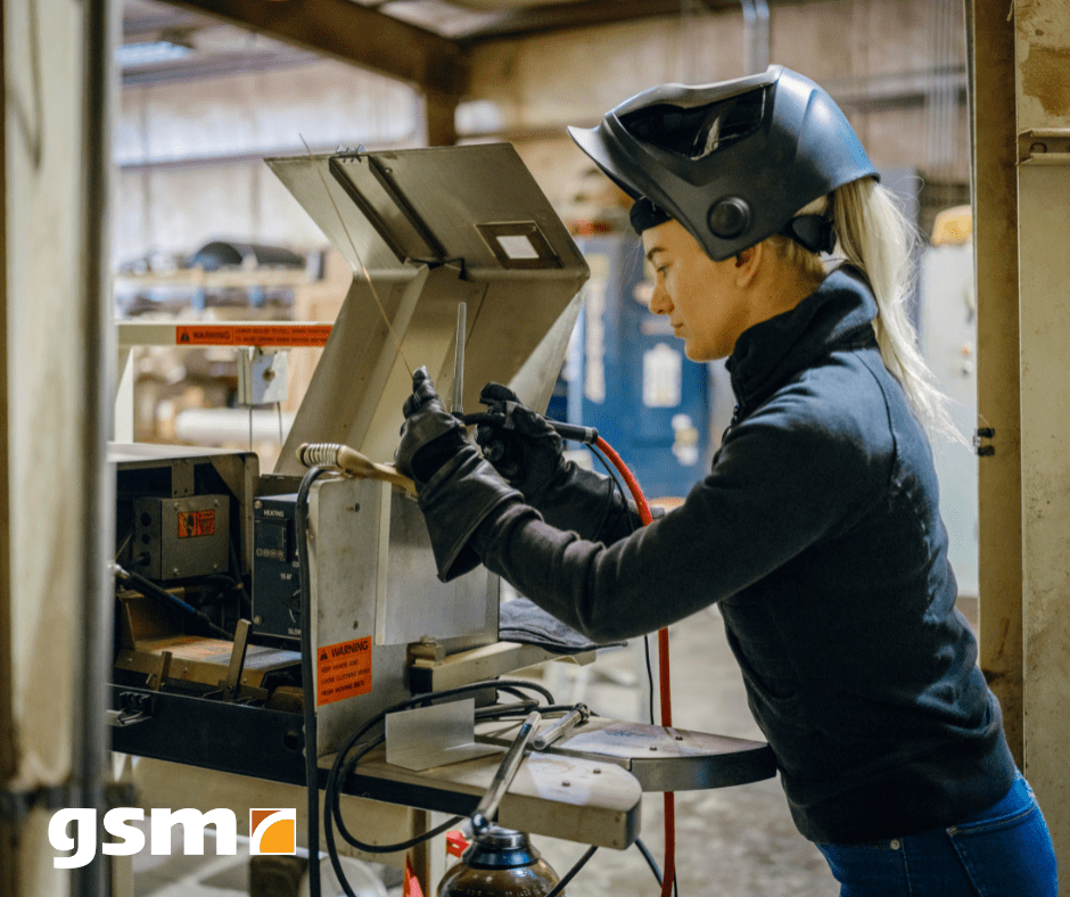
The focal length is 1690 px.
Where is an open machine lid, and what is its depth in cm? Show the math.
Position in the image: (426, 280)
Opposite edges: (298, 471), (508, 143)
Span in pixels = √((508 − 298)² + (471 − 143)²) = 389 px
Real span ≈ 52.5 cm
Distance from the camera = focal length × real span ÷ span in pixels = 1690 × 52.5 ÷ 389 = 228.1 cm
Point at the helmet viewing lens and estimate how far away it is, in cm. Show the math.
Position in the image: (698, 124)
Opposite edges: (630, 132), (763, 116)
Span in pixels = √((763 − 630)² + (132 − 116)²) = 134 px
Real span ≈ 14.2 cm
Distance from the camera = focal length × real span ÷ span in pixels = 1690 × 14.2 ÷ 134 = 179.1 cm
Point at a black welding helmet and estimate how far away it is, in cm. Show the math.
Position in the image: (730, 157)
Opposite edges: (573, 139), (871, 164)
Span in pixels = √((871 − 573)² + (164 − 139)²) = 299 px
Real span ≈ 31.4 cm
Distance from the camera = focal length × real span ÷ span in pixels = 1690 × 31.4 ÷ 299 = 177.5 cm
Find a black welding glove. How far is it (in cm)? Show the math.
Position in the image: (446, 477)
Opposite edges: (417, 370), (471, 568)
Span in pixels = √((471 − 417)² + (568 − 370)²) = 205 px
Real span ≈ 21.4 cm
Distance from the camera = focal length × real span ÷ span in pixels = 1690 × 21.4 ÷ 205 = 176.4 cm
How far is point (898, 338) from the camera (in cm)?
180.1
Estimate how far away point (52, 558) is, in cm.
123.9
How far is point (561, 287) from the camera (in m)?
2.222
